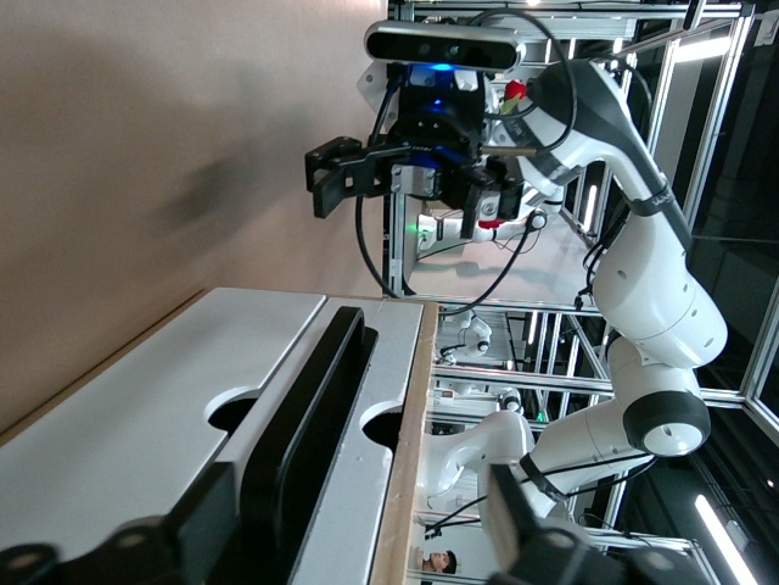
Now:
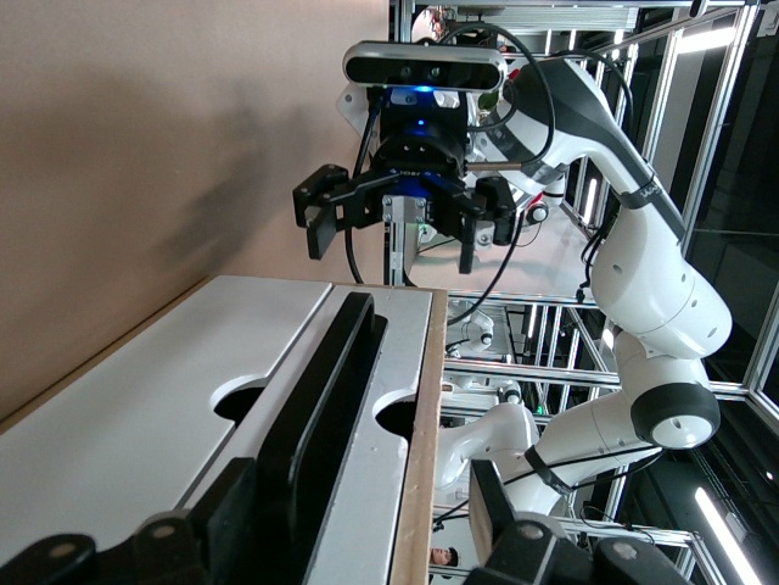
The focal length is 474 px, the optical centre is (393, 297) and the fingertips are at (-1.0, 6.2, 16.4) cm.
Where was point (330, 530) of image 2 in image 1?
[314, 537]
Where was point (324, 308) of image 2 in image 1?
[317, 321]
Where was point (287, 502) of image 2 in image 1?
[273, 510]
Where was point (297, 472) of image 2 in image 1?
[283, 481]
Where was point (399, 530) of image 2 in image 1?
[380, 537]
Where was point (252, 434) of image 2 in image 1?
[243, 444]
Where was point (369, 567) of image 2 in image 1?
[350, 571]
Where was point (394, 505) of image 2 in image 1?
[377, 513]
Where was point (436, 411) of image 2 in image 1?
[421, 422]
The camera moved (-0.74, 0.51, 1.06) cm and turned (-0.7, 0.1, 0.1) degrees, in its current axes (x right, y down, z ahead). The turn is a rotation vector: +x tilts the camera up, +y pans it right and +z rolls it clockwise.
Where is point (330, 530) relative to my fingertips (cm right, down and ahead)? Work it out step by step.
Same point in image 1: (314, 537)
Lens distortion: small
Corrected for the turn = (314, 537) rotated by (0.7, -0.1, -0.1) degrees = (314, 530)
Parallax in x = 314 - 330 = -16 px
Pixels from centre = 314 - 393 = -79 px
Depth = (focal length * move right - pixels from centre * move ahead) / parallax = (474 * (-0.74) - (-79) * 1.06) / (-16) = (-350.76 - (-83.74)) / (-16) = -267.02 / (-16) = 16.7 cm
Right of the camera = (x - centre x) * depth / focal length = (330 - 393) * 16.7 / 474 = -2.2 cm
Down from the camera = (y - centre y) * depth / focal length = (530 - 297) * 16.7 / 474 = 8.2 cm
From the fingertips = (right, down, depth) - fingertips = (-2.2, 8.2, 16.7) - (-1.0, 6.2, 16.4) = (-1.2, 2.0, 0.3) cm
If I closed now, would that point be between the fingertips? no
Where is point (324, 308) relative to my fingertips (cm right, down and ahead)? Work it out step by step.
Same point in image 1: (317, 321)
Lens distortion: small
Corrected for the turn = (317, 321) rotated by (0.7, -0.1, -0.1) degrees = (316, 315)
Parallax in x = 316 - 324 = -8 px, too small to triangulate
Depth by eye: about 34.6 cm
Right of the camera = (x - centre x) * depth / focal length = (324 - 393) * 34.6 / 474 = -5.0 cm
Down from the camera = (y - centre y) * depth / focal length = (308 - 297) * 34.6 / 474 = 0.8 cm
From the fingertips = (right, down, depth) - fingertips = (-5.0, 0.8, 34.6) - (-1.0, 6.2, 16.4) = (-4.0, -5.4, 18.2) cm
If I closed now, would that point be between the fingertips? no
